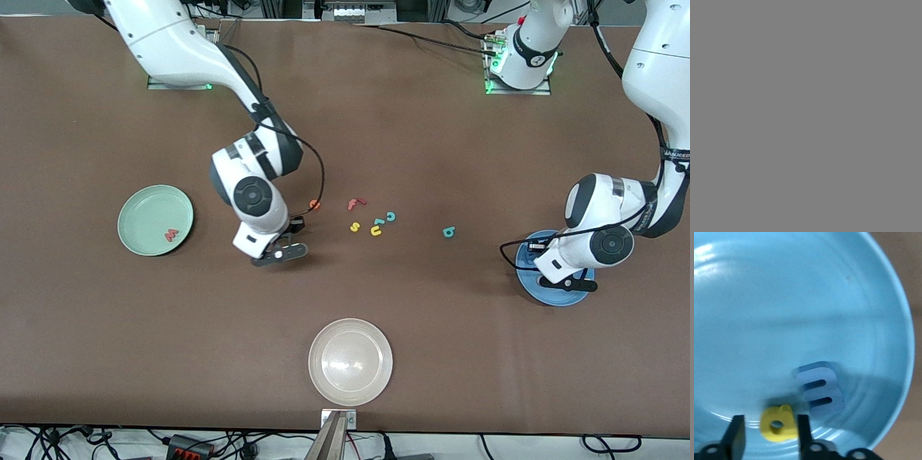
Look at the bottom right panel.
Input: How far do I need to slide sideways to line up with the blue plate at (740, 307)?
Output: 0.7 inches to the left
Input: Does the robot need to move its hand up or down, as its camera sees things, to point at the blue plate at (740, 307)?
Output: up
